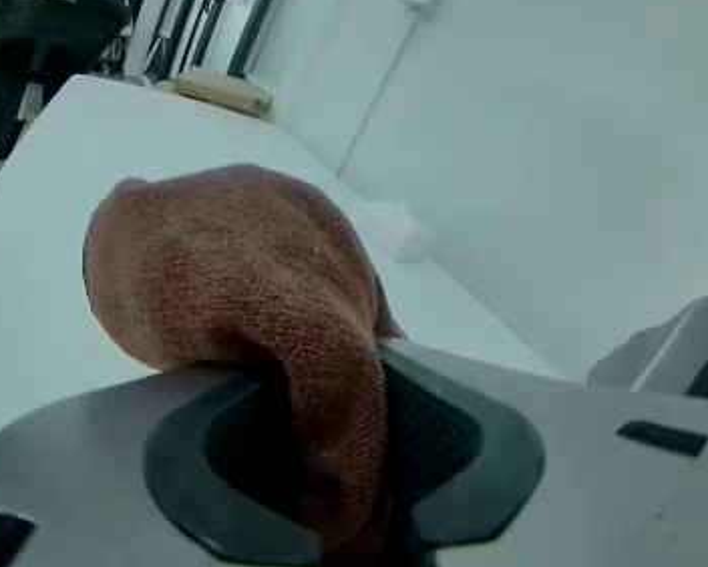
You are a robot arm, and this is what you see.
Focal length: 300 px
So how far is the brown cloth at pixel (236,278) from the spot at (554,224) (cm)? 49 centimeters
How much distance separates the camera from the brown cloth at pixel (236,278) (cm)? 9 centimeters
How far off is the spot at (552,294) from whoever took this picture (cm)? 44 centimeters
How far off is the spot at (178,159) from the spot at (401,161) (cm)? 42 centimeters
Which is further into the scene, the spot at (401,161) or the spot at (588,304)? the spot at (401,161)
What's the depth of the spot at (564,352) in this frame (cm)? 44 centimeters
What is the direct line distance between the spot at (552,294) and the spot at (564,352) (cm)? 9 centimeters
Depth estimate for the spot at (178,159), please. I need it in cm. 40 centimeters
